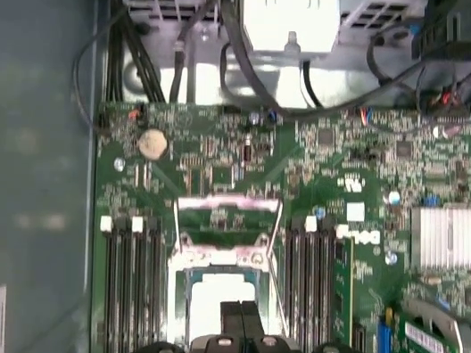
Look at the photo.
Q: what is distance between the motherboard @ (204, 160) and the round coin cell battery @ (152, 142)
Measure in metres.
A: Roughly 0.039 m.
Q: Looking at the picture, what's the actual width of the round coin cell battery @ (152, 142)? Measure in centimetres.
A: My estimate is 2.0 cm.
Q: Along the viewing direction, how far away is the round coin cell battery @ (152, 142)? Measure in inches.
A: Approximately 9.6 in.
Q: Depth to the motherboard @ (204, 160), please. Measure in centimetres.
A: Close to 25.1 cm.
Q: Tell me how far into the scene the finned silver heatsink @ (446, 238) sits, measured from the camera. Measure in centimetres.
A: Roughly 24.5 cm from the viewpoint.
